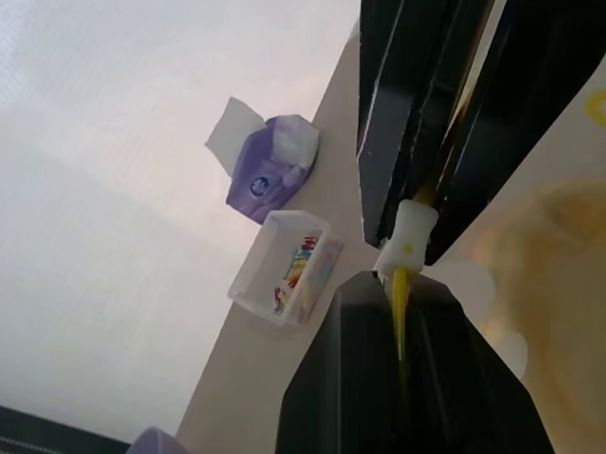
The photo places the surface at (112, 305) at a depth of 79.3 cm.
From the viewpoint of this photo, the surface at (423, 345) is 6.5 cm away.
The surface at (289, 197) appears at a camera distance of 64.7 cm.
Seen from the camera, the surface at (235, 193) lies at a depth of 66.9 cm.
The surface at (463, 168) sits 7.4 cm from the camera.
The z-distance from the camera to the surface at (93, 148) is 76.8 cm.
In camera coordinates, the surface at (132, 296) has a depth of 80.2 cm.
